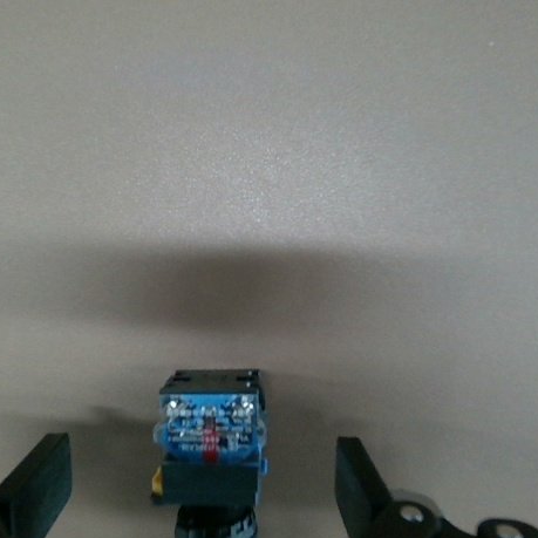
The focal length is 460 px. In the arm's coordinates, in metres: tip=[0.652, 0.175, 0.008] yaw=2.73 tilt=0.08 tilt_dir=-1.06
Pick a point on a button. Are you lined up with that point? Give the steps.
Button: pixel (209, 440)
Spot straight below the gripper: (207, 448)
Gap right in the image ≈ 0.002 m
Gap up in the image ≈ 0.010 m
Image right, in the arm's axes = (cos(yaw), sin(yaw)) = (cos(2.73), sin(2.73)) = (-0.916, 0.400)
Image up, in the arm's axes = (-sin(yaw), cos(yaw)) = (-0.400, -0.916)
Move = gap right × image right + gap up × image up = 0.002 × (-0.916, 0.400) + 0.010 × (-0.400, -0.916) = (-0.006, -0.008) m
Target = tip + move = (0.652, 0.175) + (-0.006, -0.008) = (0.646, 0.167) m
Length of the move = √((-0.006)² + (-0.008)²) = 0.010 m
Lined up (within 0.02 m)? 0.010 < 0.02, so yes
